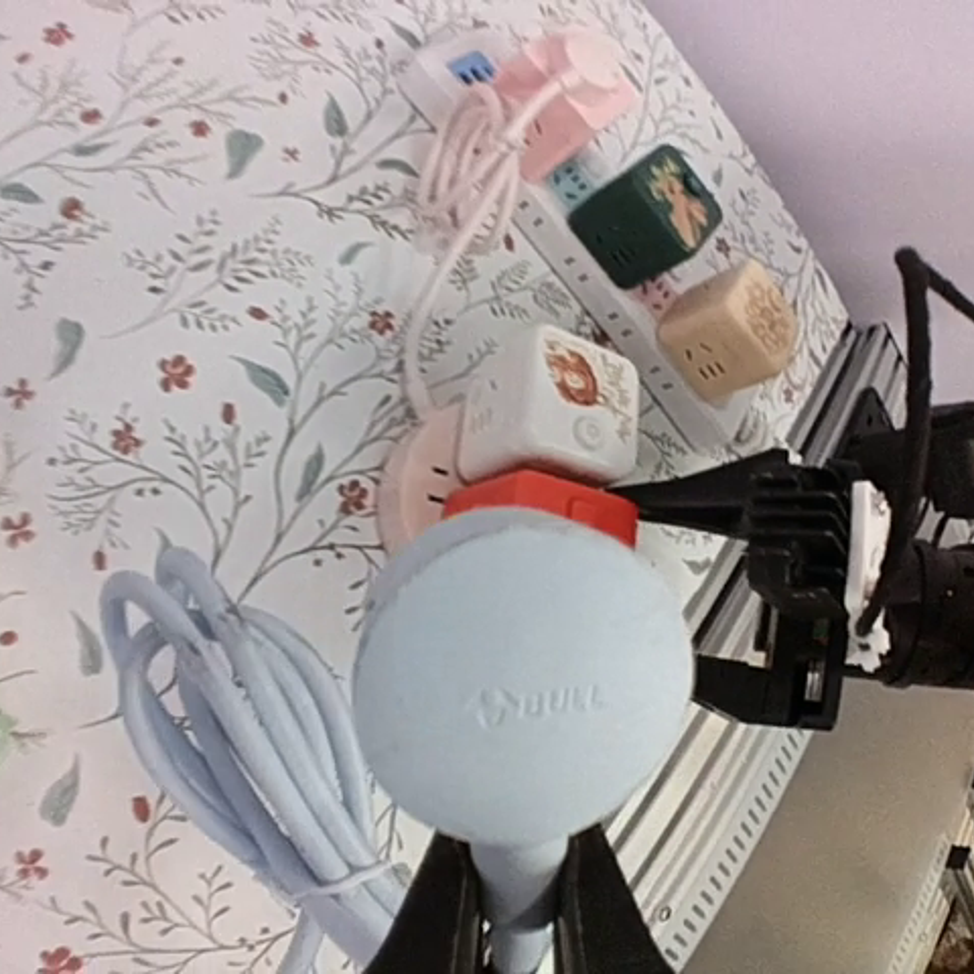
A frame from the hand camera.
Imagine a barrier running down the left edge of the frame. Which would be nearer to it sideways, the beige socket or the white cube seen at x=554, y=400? the white cube
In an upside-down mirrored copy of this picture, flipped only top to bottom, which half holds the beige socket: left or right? right
